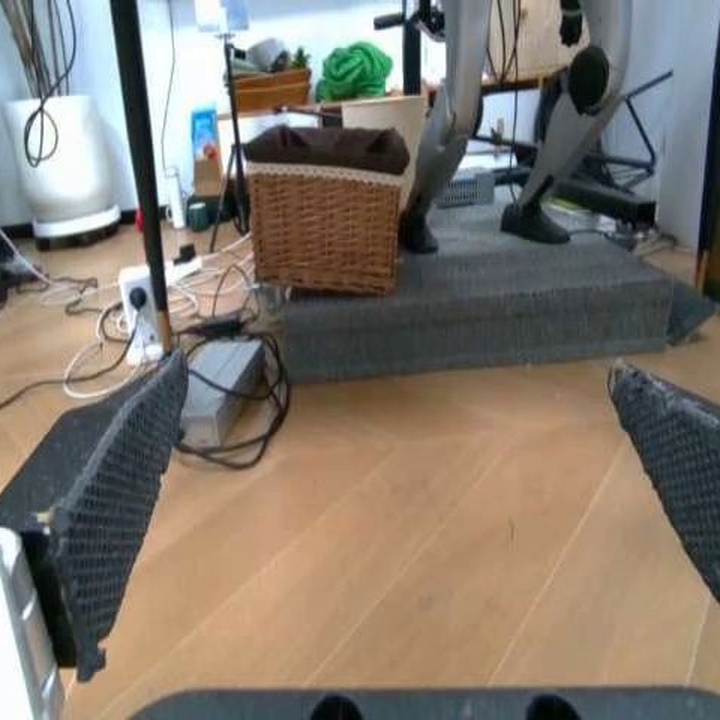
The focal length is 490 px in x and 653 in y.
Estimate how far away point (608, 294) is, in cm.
93.3
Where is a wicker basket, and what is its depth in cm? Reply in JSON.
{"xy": [324, 221], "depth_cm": 96.3}
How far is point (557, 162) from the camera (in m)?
1.130
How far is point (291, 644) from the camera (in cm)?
53.1
